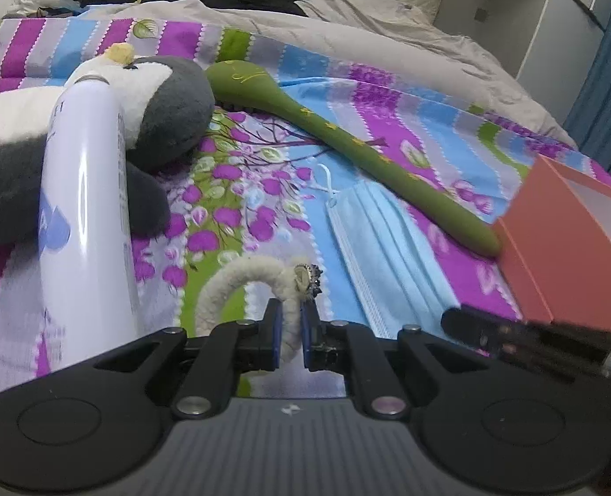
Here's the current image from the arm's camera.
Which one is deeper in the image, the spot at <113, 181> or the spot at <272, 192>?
spot at <272, 192>
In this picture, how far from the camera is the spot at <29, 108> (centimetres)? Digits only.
17.5
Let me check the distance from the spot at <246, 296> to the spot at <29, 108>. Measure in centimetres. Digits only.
23.4
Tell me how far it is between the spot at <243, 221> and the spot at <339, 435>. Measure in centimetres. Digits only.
24.1
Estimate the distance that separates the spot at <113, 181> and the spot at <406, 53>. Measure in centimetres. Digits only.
59.6
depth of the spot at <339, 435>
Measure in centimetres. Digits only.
5.2
